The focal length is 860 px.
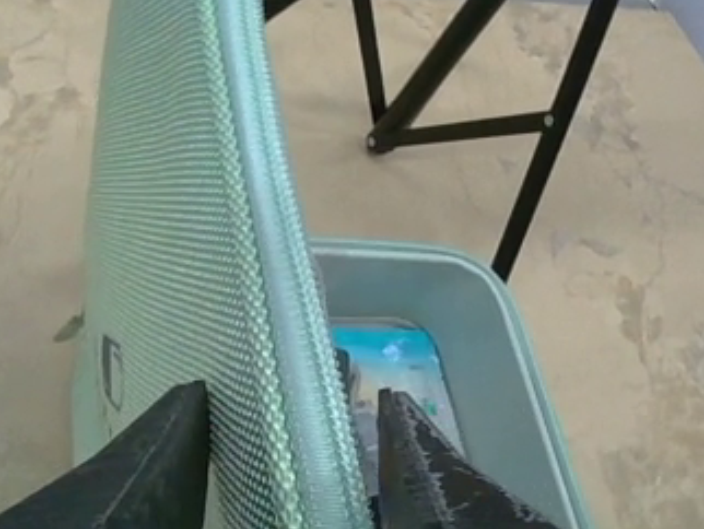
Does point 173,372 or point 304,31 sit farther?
point 304,31

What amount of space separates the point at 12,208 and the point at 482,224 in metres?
0.316

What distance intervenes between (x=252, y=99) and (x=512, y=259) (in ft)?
1.260

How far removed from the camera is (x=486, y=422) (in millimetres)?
471

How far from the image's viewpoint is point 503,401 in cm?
45.8

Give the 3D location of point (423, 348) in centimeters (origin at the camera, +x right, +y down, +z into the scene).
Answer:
(4.2, 5.0, 50.7)

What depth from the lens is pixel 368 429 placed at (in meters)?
0.457

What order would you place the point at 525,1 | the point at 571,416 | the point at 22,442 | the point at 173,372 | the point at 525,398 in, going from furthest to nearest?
the point at 525,1, the point at 571,416, the point at 525,398, the point at 22,442, the point at 173,372

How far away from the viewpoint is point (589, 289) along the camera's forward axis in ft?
2.052

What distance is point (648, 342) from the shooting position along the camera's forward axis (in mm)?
624

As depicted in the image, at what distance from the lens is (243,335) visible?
0.132m

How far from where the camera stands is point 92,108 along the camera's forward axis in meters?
0.516

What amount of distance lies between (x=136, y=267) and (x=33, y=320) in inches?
10.87

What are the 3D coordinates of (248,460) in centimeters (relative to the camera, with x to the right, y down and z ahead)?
(-1.6, 2.9, 12.8)

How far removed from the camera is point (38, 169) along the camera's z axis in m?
0.479

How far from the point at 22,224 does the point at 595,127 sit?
48.5 cm

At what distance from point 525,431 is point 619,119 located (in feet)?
1.328

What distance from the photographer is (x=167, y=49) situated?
0.559 feet

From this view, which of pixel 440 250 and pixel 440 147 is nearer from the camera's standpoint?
pixel 440 250

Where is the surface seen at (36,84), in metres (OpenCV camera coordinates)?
(-0.190, -0.108, 0.508)

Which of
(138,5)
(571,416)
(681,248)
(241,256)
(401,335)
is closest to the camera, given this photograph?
(241,256)

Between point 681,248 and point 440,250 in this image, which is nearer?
point 440,250

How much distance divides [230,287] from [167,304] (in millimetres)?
34
